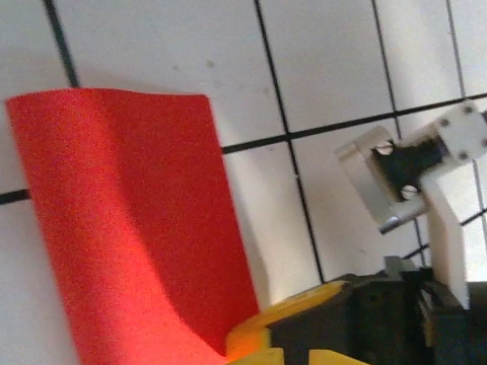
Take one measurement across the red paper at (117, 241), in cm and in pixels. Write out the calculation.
Physical span ≈ 8.0 cm
Edge pixels: (52, 260), (232, 210)
Span in the image = √((232 - 52)² + (260 - 210)²) = 187 px
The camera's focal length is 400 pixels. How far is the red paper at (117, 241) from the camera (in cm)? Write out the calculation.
Distance from the camera = focal length × physical span / span in the image = 400 × 8.0 / 187 = 17.1 cm
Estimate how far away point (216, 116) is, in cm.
19.4
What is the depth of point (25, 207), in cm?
14.5
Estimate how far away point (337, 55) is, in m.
0.25
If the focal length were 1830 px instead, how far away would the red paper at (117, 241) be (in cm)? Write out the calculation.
Distance from the camera = focal length × physical span / span in the image = 1830 × 8.0 / 187 = 78.3 cm
